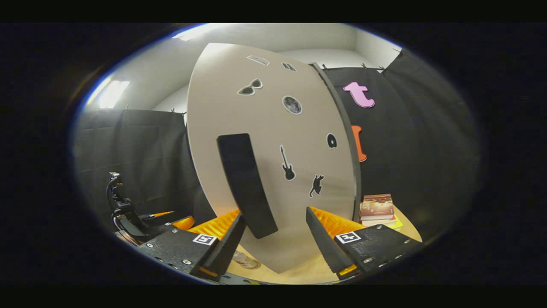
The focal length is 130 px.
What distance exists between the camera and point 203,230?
84 mm

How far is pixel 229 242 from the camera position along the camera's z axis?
0.08m

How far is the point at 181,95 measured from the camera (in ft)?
3.20

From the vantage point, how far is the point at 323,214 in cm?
12.2

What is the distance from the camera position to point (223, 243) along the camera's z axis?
0.226 feet

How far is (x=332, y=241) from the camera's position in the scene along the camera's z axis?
0.07m

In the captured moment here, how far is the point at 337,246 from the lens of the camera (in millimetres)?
60

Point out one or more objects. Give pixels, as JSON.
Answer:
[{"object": "bottle", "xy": [242, 258]}]

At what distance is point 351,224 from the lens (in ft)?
0.29
